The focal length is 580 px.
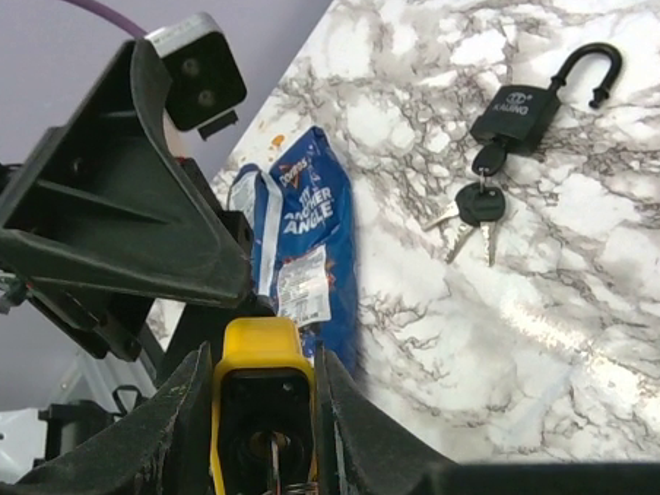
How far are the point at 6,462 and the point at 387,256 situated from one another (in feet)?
1.22

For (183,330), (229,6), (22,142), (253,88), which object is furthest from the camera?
(253,88)

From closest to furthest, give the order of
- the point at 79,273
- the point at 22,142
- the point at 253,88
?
the point at 79,273
the point at 22,142
the point at 253,88

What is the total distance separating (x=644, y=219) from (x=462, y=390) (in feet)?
0.56

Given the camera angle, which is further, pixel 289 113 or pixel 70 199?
pixel 289 113

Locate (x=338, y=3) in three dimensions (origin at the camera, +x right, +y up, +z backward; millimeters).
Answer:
(8, 304, -741)

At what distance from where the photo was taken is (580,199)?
436 millimetres

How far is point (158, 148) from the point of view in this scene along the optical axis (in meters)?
0.19

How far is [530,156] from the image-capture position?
476mm

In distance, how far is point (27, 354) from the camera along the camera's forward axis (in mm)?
757

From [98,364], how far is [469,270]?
1.752 ft

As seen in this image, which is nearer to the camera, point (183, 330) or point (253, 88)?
point (183, 330)

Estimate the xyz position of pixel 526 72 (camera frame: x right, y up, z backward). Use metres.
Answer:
(0.168, 0.149, -0.516)

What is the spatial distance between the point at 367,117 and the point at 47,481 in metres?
0.58

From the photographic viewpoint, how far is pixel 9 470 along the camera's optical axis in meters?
0.44

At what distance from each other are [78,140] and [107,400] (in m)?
0.60

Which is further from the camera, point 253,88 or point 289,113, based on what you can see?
point 253,88

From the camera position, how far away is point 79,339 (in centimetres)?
22.3

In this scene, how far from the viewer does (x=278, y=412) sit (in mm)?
135

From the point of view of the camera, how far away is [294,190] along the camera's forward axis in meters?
0.60

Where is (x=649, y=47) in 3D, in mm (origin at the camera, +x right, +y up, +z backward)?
(237, 148, -454)

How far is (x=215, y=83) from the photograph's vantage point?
0.28m

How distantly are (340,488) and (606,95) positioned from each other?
1.518 feet
